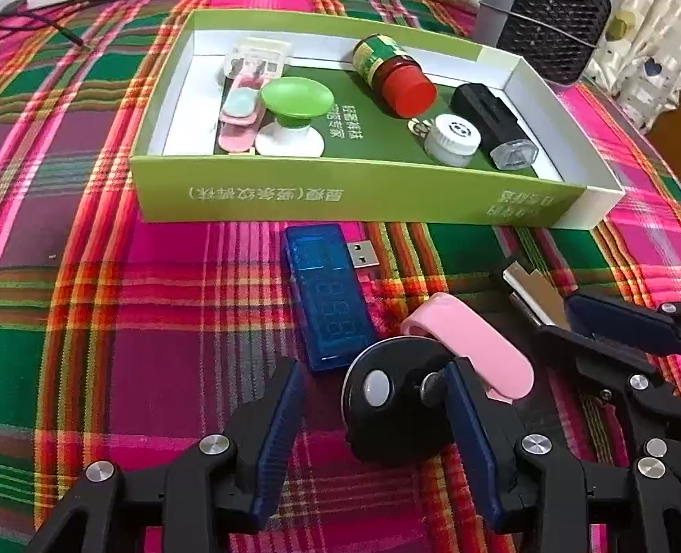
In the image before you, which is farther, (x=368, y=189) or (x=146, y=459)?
(x=368, y=189)

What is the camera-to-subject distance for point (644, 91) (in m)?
0.668

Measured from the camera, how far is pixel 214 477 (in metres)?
0.072

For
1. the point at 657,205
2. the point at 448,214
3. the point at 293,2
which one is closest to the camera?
the point at 448,214

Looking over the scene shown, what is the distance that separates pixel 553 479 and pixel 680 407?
69 millimetres

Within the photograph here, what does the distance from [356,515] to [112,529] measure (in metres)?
0.075

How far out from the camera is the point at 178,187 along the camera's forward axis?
5.26 inches

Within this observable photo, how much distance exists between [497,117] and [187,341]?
0.197 metres

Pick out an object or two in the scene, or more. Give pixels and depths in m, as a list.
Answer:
- white-capped jar (451, 141): 0.185 m
- black stamp (493, 125): 0.203 m
- blue USB meter (329, 299): 0.131 m
- grey fan (551, 9): 0.229 m
- black round disc (380, 441): 0.108 m
- green box (362, 202): 0.157 m

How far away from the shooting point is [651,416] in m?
0.091

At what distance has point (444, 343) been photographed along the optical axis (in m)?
0.122

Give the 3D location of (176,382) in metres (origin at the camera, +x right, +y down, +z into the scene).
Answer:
(-0.054, 0.034, 0.118)

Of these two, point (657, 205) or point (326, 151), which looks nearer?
point (326, 151)

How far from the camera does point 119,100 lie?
0.187m

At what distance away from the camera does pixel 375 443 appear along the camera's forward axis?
0.108 meters

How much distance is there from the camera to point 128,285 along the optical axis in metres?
0.132

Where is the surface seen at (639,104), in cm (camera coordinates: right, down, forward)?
(72.6, -42.5, 70.2)

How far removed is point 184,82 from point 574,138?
241mm
